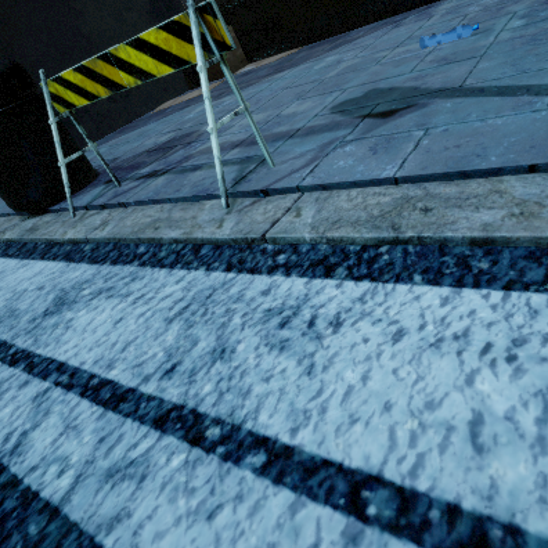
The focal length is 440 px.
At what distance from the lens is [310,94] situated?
2822 millimetres

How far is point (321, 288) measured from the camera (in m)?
1.21

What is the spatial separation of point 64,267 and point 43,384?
999mm

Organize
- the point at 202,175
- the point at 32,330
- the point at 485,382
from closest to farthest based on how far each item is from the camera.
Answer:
the point at 485,382
the point at 32,330
the point at 202,175

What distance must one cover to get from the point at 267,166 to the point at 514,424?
1548 mm

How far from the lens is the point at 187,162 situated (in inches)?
105

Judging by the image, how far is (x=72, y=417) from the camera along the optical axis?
1.22 meters

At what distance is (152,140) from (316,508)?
3600mm

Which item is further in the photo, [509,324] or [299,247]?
[299,247]

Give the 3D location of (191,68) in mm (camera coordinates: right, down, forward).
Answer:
(-1082, -2760, 5781)

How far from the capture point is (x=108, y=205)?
265 centimetres

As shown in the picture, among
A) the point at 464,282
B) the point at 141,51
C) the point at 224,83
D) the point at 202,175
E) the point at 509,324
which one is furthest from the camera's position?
the point at 224,83

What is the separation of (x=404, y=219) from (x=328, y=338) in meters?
0.42

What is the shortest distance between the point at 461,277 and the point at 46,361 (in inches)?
49.6

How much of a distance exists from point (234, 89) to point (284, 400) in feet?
4.31

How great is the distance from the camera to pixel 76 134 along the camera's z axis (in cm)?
517

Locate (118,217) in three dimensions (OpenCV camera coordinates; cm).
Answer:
(-79, -31, 242)

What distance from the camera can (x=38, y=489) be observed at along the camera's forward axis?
1.08m

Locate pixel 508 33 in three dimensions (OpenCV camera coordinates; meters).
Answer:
(1.27, -1.30, 2.09)

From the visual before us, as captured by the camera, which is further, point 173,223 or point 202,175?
point 202,175

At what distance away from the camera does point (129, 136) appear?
4.60 m

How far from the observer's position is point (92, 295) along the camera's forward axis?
180 centimetres

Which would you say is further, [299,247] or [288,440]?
[299,247]
